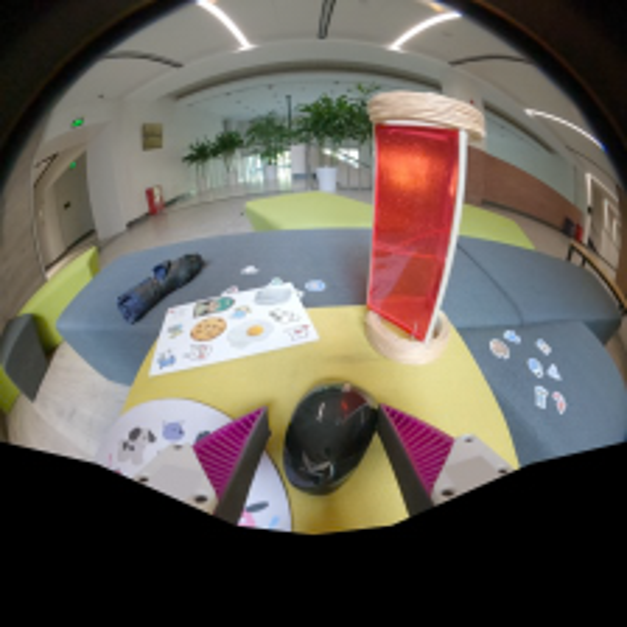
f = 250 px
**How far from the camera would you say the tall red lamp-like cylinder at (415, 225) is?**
approx. 186mm

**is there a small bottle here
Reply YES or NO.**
NO

